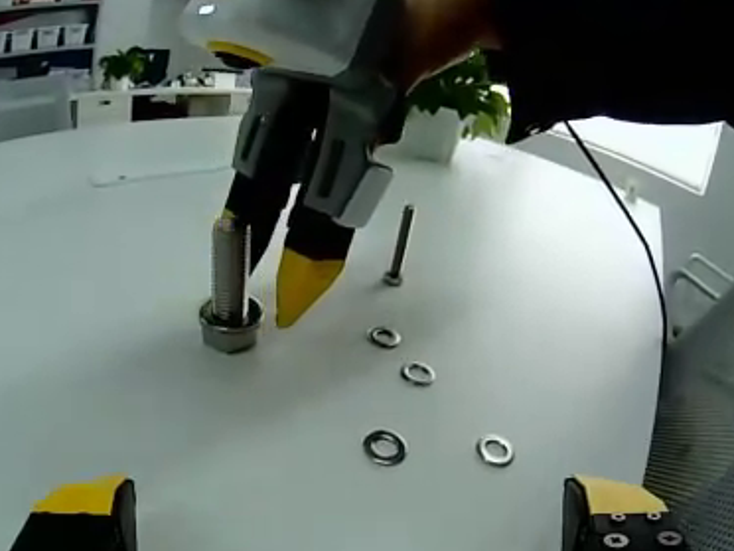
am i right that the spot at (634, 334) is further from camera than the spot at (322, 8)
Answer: Yes
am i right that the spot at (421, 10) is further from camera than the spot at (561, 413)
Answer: No
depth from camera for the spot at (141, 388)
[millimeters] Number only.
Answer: 174
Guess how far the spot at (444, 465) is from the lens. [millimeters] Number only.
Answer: 171
